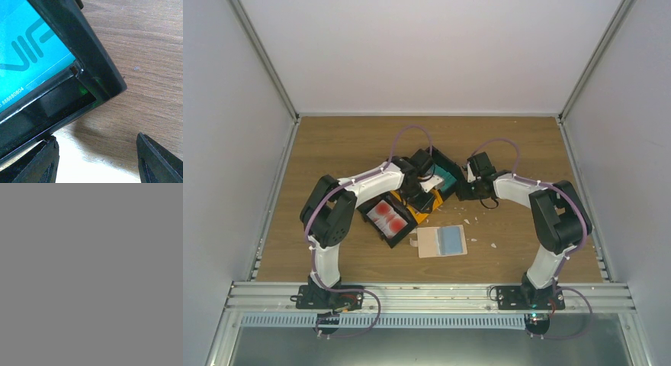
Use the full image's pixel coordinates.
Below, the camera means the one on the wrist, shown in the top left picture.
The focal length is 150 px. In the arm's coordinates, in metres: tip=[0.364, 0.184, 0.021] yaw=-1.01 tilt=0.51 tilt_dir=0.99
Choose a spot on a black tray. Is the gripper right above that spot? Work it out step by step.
Black tray: at (89, 57)
Going straight down, the gripper lands at: (100, 139)
Gap right in the picture ≈ 0.007 m, ignoring height (the point only appears left of the landing spot because of the viewpoint)
Gap up in the picture ≈ 0.045 m
Picture right, in the arm's axes = (cos(yaw), sin(yaw)) = (cos(-1.01), sin(-1.01)) = (0.532, -0.847)
Picture up, in the arm's axes = (-sin(yaw), cos(yaw)) = (0.847, 0.532)
Move = gap right × picture right + gap up × picture up = 0.007 × (0.532, -0.847) + 0.045 × (0.847, 0.532) = (0.042, 0.018) m
Goal = tip + move = (0.364, 0.184) + (0.042, 0.018) = (0.406, 0.202) m
Distance to move = √(0.042² + 0.018²) = 0.046 m
Lined up (within 0.02 m)? 0.046 ≥ 0.02, so no
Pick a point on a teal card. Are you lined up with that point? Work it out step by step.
Teal card: at (17, 57)
Going straight down, the gripper lands at: (100, 139)
Gap right in the picture ≈ -0.051 m
Gap up in the picture ≈ 0.057 m
Picture right, in the arm's axes = (cos(yaw), sin(yaw)) = (cos(-1.01), sin(-1.01)) = (0.532, -0.847)
Picture up, in the arm's axes = (-sin(yaw), cos(yaw)) = (0.847, 0.532)
Move = gap right × picture right + gap up × picture up = -0.051 × (0.532, -0.847) + 0.057 × (0.847, 0.532) = (0.021, 0.074) m
Goal = tip + move = (0.364, 0.184) + (0.021, 0.074) = (0.385, 0.258) m
Distance to move = √(0.021² + 0.074²) = 0.077 m
Lined up (within 0.02 m)? 0.077 ≥ 0.02, so no
